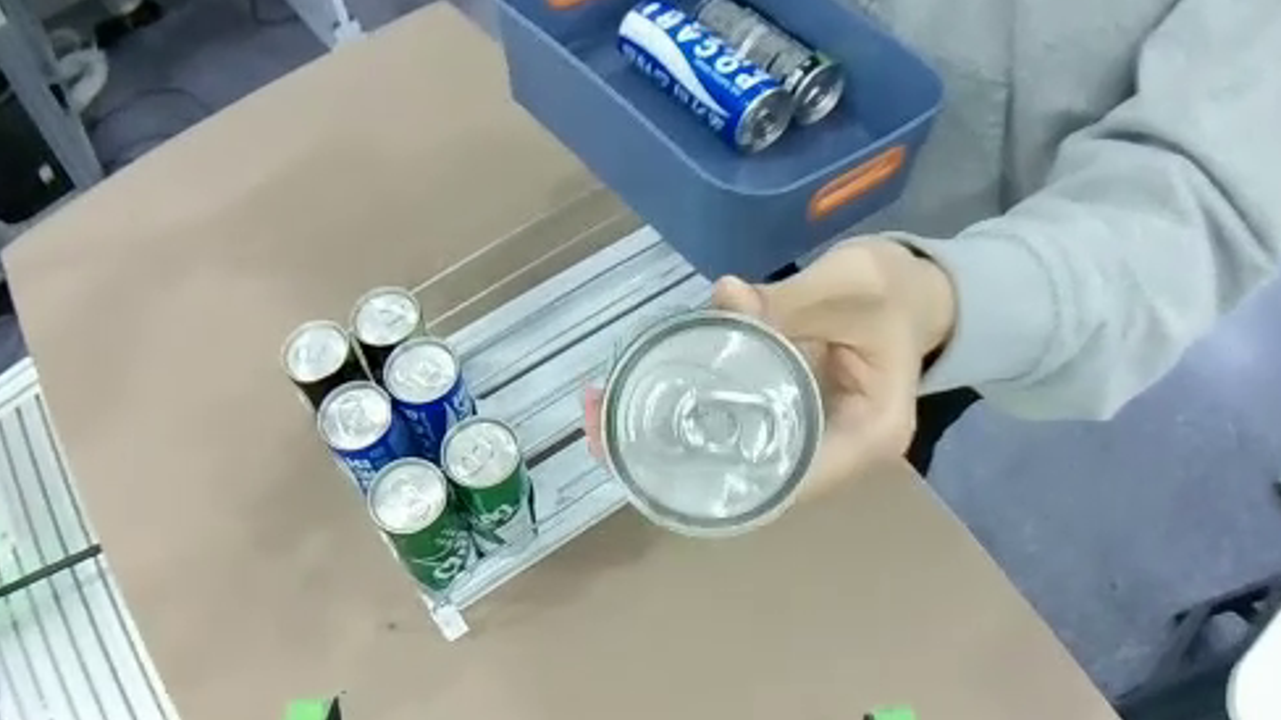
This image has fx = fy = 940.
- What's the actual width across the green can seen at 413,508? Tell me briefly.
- 4.7 cm
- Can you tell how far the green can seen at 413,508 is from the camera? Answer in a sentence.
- It's roughly 58.9 cm from the lens.
